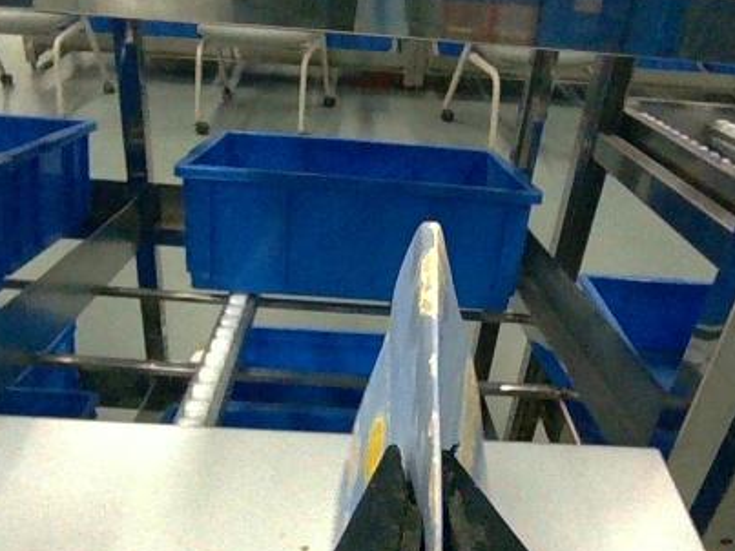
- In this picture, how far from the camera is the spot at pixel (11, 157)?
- approx. 905 mm
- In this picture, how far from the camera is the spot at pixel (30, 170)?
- approx. 997 mm
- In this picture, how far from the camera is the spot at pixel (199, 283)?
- approx. 986 mm
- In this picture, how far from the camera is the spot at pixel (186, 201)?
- approx. 953 mm
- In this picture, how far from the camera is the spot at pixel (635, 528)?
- approx. 522 mm
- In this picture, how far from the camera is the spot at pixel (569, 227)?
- approx. 1239 mm
